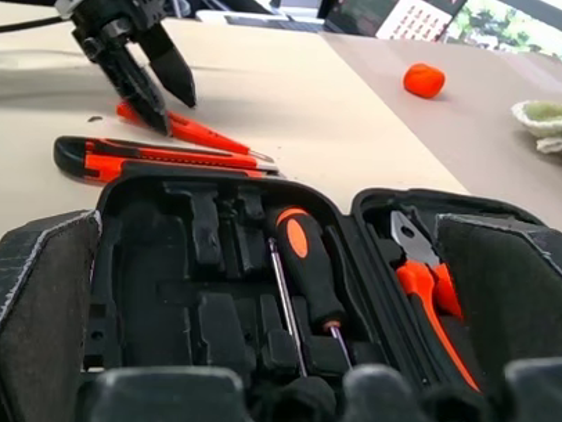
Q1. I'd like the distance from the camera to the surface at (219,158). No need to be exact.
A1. 36 centimeters

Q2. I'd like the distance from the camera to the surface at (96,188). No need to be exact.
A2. 33 centimeters

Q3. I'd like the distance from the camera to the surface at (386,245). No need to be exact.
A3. 32 centimeters

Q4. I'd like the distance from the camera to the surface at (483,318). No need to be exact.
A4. 9 centimeters

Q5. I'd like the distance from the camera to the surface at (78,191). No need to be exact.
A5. 33 centimeters

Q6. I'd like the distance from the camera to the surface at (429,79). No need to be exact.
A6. 57 centimeters

